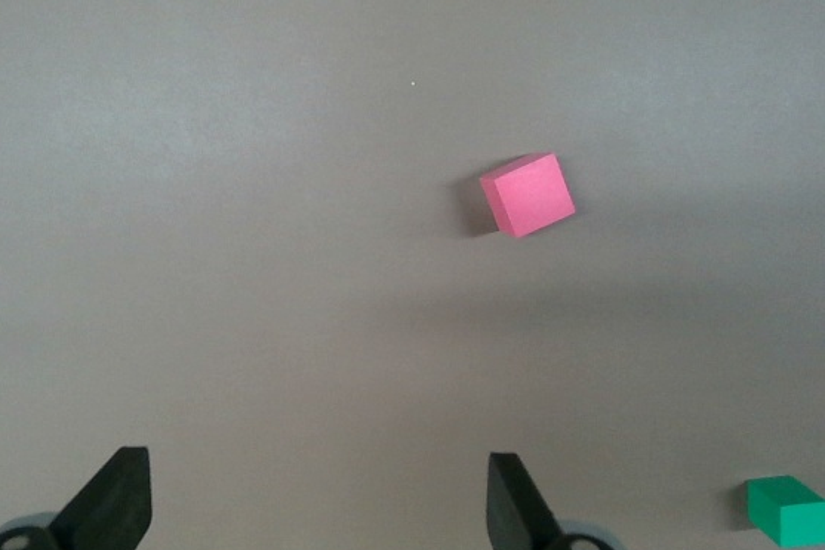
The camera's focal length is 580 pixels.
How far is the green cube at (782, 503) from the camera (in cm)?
60.5
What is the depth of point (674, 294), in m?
0.598
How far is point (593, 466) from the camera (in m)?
0.634
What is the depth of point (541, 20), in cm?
54.6
